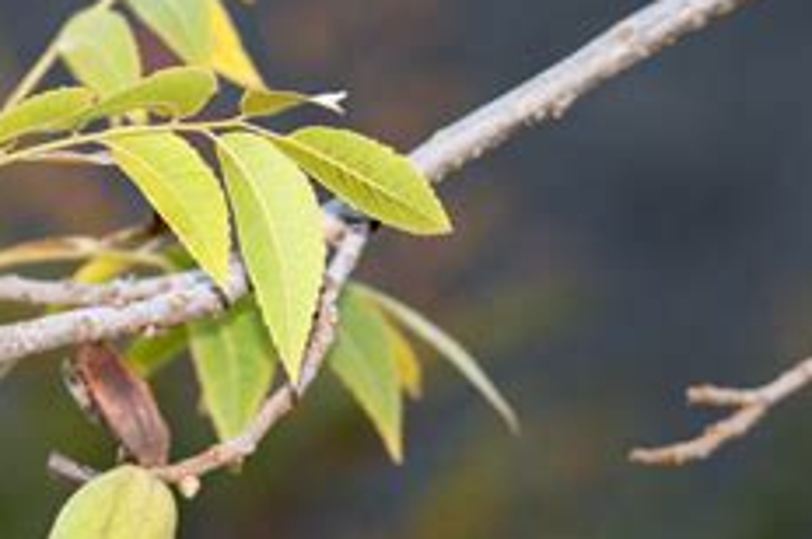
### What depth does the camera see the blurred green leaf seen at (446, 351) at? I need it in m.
~0.849 metres

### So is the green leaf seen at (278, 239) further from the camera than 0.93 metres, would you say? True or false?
false

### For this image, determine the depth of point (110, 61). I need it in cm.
~83.9 centimetres

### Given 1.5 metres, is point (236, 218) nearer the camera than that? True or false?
true

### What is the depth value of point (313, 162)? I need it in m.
~0.700 metres

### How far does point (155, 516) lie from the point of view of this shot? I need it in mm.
~704 millimetres

